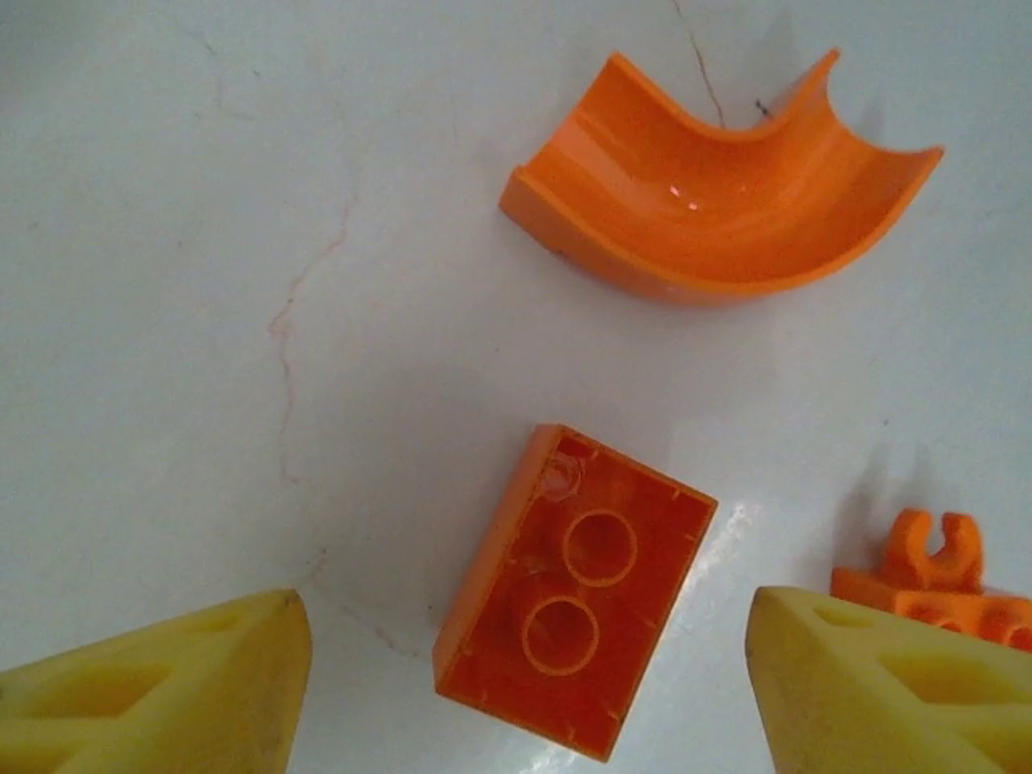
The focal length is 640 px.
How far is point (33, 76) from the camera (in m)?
0.12
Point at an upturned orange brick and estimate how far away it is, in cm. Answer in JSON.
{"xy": [573, 611], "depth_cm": 10.8}
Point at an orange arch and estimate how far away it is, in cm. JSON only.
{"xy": [726, 192], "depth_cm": 12.5}
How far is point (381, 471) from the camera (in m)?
0.12
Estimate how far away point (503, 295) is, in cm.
12.9
